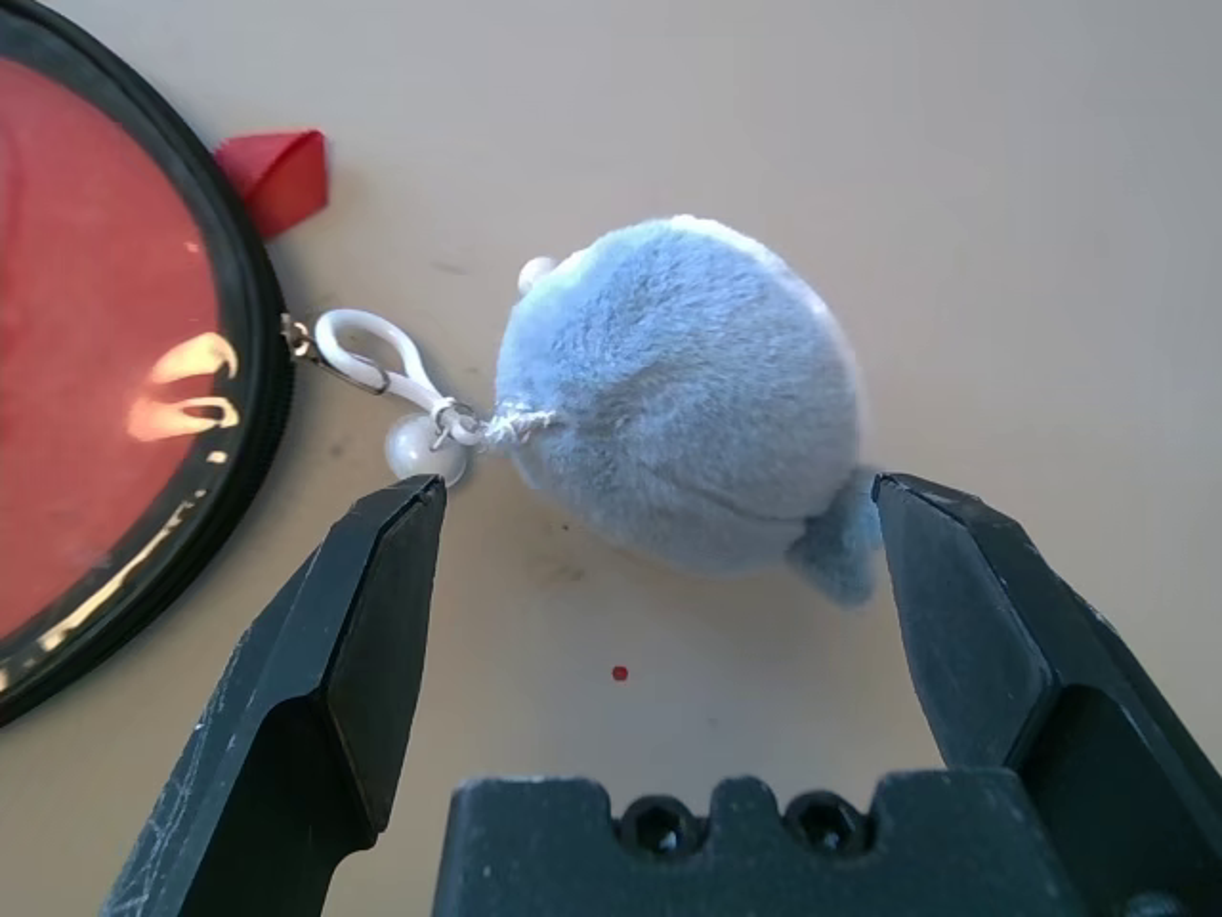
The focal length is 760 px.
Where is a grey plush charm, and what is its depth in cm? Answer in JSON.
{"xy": [680, 390], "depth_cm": 13.1}
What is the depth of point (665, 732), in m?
0.20
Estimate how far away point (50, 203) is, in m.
0.18
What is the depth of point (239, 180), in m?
0.19
